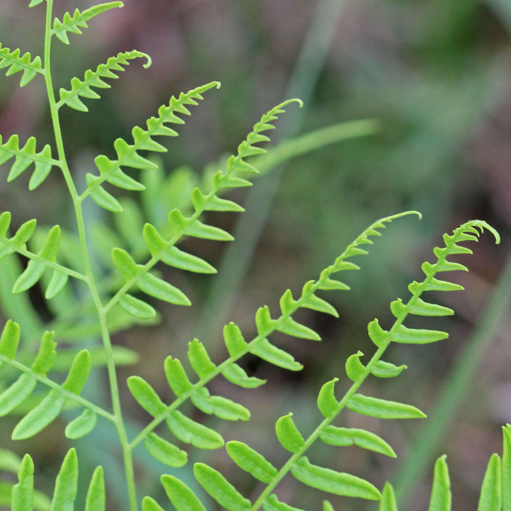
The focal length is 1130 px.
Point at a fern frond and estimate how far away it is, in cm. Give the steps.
Location: (254, 349)
Edge pixels: (132, 442), (411, 212)
Span in pixels = √((411 − 132)² + (442 − 212)²) = 362 px
Physical span ≈ 5.9 cm
Distance from the camera = focal length × physical span / span in pixels = 1130 × 5.9 / 362 = 18.4 cm
